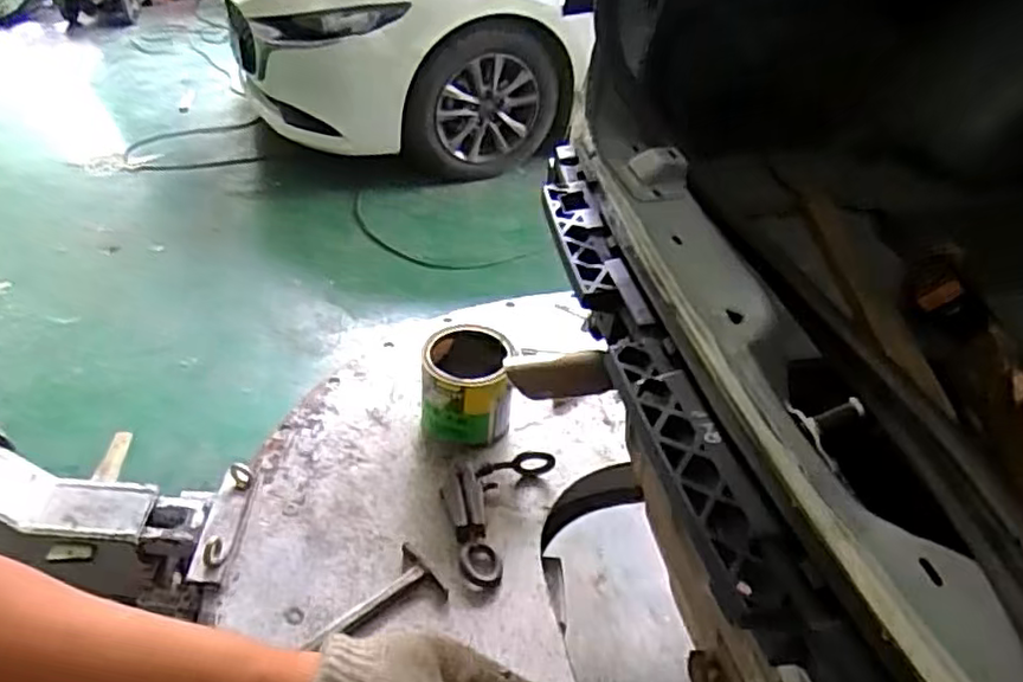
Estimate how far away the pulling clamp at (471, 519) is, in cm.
113.8
